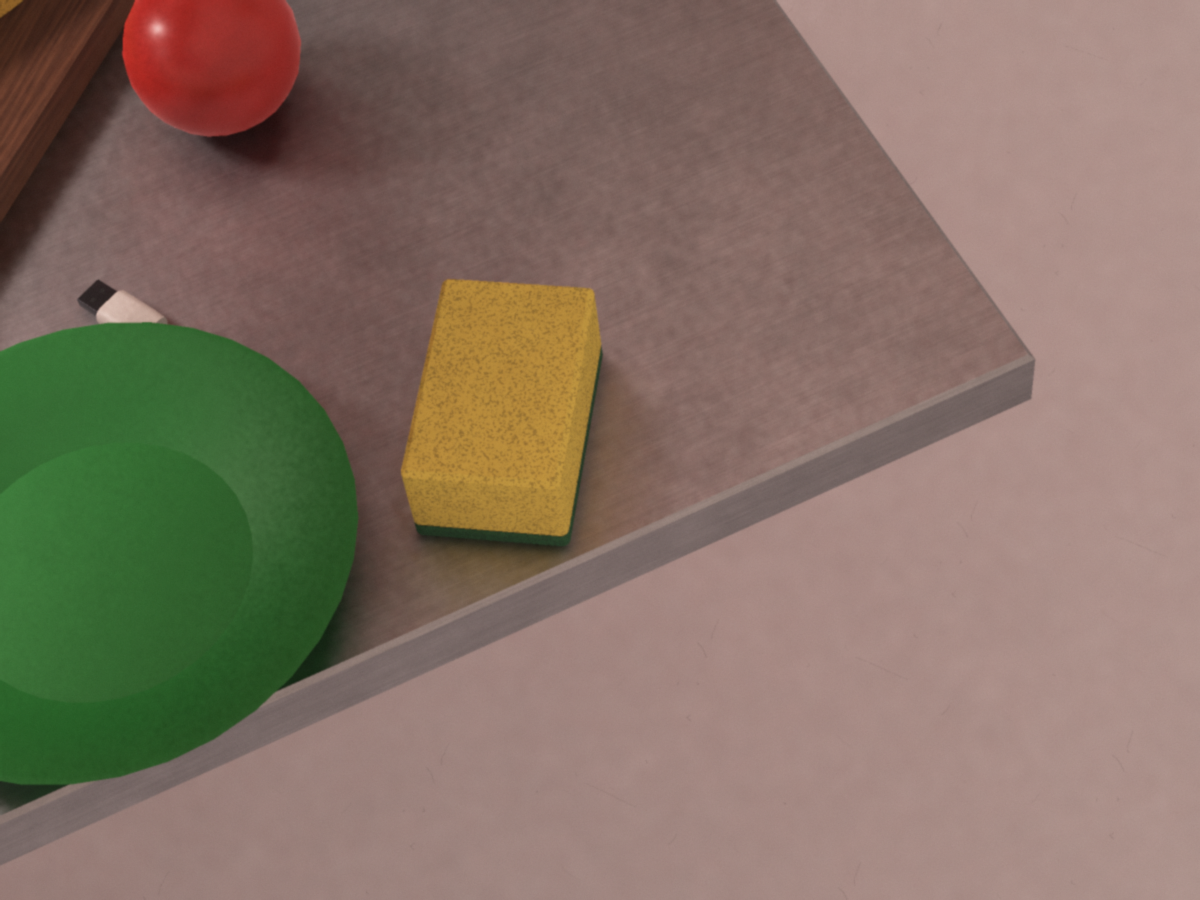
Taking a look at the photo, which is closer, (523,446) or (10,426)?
(523,446)

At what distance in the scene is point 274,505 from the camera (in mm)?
917

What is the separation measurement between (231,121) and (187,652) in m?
0.227

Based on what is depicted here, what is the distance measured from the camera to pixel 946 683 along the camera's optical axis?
1.594 meters

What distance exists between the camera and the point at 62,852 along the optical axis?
1.580 metres

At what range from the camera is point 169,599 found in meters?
0.904

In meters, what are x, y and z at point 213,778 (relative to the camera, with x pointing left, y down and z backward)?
(0.244, 0.207, -1.599)

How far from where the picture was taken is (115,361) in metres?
0.947

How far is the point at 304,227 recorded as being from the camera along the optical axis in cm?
99.8

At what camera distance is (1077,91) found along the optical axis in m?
1.851

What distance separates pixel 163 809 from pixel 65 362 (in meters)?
0.697

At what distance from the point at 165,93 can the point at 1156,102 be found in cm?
103.3

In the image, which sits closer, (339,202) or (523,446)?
(523,446)

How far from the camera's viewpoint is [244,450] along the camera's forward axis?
0.931 m

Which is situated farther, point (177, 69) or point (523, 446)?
point (177, 69)

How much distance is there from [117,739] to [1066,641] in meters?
0.872

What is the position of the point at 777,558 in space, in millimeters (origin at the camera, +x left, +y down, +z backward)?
(-116, 71, -1654)

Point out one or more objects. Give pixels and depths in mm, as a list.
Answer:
- plug (116, 306): 973 mm
